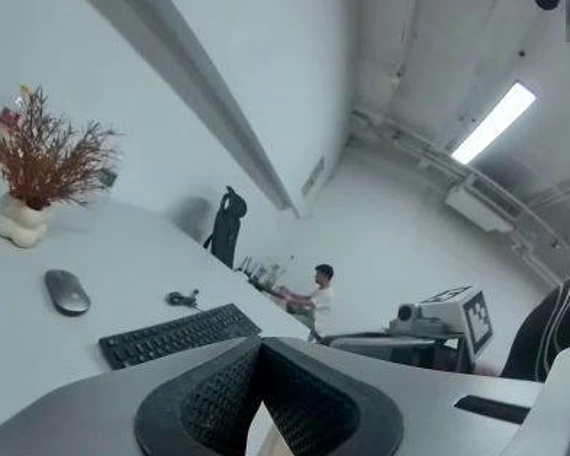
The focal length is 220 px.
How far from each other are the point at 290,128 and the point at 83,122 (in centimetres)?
138.9

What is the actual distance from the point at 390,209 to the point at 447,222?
955 mm

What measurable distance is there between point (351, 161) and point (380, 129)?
2.661ft

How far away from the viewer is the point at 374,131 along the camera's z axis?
9.664ft

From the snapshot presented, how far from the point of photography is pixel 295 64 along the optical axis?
122.9cm

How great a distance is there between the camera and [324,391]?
6.2 cm

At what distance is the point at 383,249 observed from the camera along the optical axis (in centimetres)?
326.5

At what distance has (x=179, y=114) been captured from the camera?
90.8cm

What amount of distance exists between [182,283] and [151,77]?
0.823 m

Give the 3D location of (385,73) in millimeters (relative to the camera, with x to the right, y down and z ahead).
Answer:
(1103, -1633, 2005)

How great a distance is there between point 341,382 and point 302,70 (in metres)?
1.706

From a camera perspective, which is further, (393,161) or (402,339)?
(393,161)

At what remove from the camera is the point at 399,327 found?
23.4 centimetres

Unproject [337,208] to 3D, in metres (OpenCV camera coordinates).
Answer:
(0.839, -0.314, 3.511)

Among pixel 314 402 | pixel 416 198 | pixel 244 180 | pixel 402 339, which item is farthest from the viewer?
pixel 416 198

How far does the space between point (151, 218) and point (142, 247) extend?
405 mm

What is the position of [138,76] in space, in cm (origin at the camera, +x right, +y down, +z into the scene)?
(-54.9, -60.0, 64.0)

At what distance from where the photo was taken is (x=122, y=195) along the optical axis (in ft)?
2.823

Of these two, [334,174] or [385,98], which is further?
[334,174]

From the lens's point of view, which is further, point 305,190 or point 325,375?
point 305,190

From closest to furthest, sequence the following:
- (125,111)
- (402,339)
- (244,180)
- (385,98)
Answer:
1. (402,339)
2. (125,111)
3. (244,180)
4. (385,98)

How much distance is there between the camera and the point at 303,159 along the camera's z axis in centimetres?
224.4

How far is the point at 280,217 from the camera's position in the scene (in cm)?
300.6
